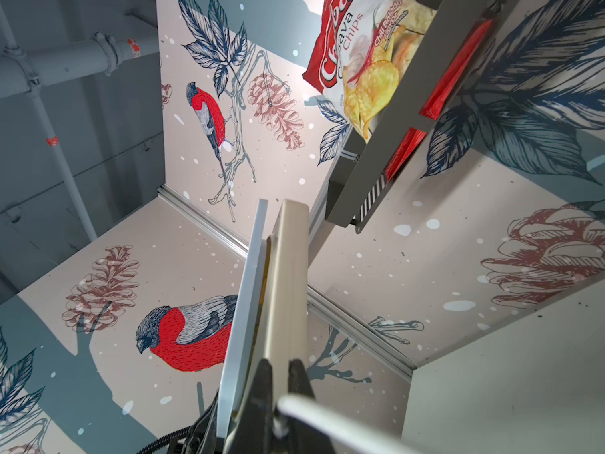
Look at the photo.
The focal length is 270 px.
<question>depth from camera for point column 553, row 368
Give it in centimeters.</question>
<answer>42.3 cm, roughly.</answer>
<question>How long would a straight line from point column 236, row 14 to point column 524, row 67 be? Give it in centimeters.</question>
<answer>~48.2 cm</answer>
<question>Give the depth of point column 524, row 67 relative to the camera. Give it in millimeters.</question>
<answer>Its depth is about 394 mm.</answer>
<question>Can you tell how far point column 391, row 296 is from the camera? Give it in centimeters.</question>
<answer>72.4 cm or so.</answer>
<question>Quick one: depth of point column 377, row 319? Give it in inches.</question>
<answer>Estimated at 31.2 in.</answer>
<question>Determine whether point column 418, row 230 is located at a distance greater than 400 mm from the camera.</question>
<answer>yes</answer>
